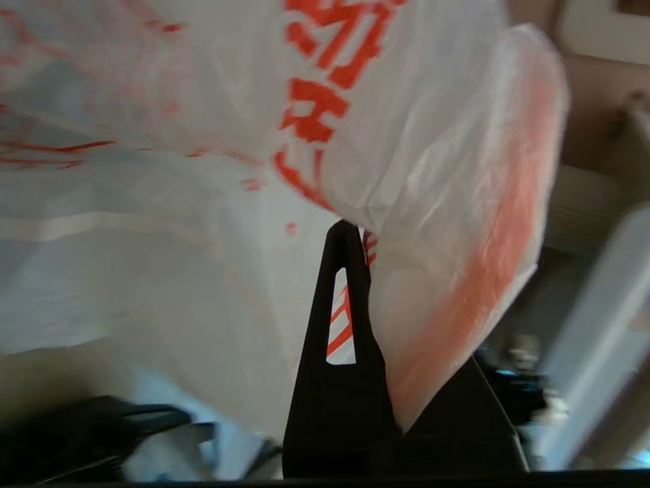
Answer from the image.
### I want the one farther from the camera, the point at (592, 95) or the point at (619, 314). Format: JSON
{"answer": "point at (592, 95)"}

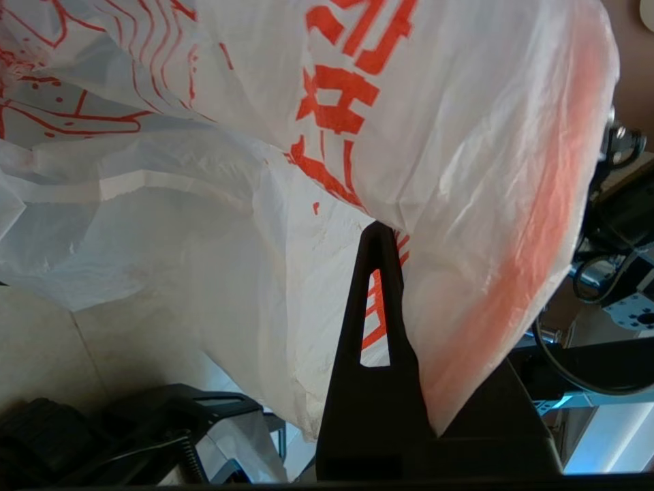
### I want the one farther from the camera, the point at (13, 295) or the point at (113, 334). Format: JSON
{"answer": "point at (113, 334)"}

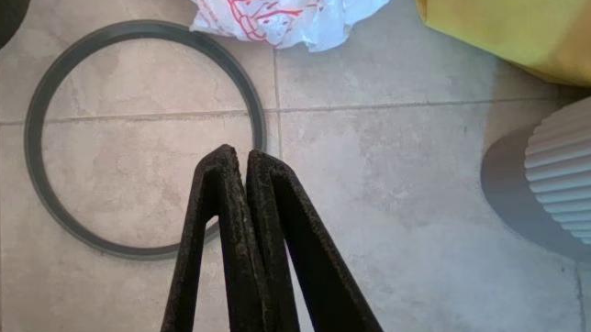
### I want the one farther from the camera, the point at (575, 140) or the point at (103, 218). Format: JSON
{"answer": "point at (103, 218)"}

